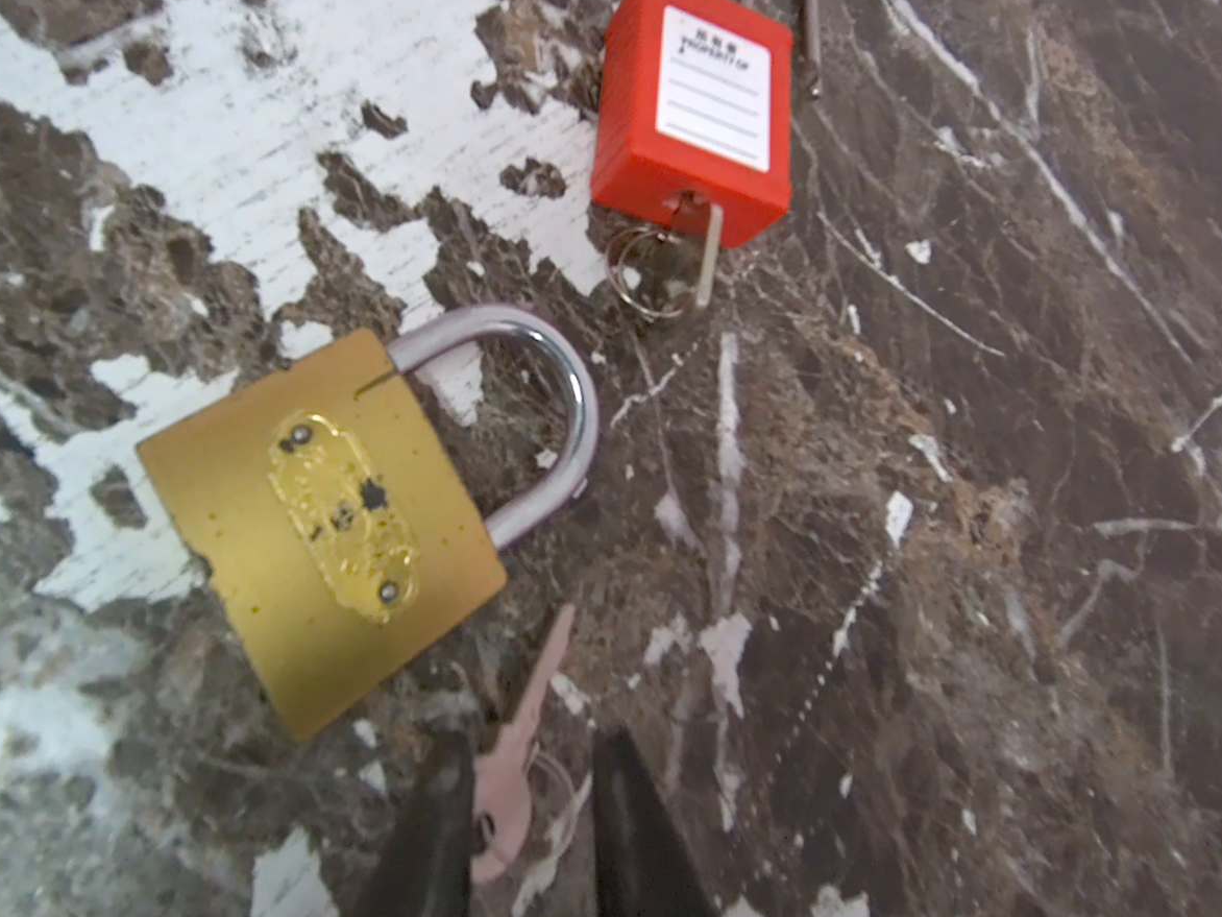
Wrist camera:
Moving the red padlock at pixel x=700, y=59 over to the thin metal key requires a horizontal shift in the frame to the left.
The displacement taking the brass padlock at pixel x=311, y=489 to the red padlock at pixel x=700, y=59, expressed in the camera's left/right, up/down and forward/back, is 7 cm right, 8 cm up and 4 cm forward.
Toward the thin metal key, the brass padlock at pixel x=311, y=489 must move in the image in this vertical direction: down.
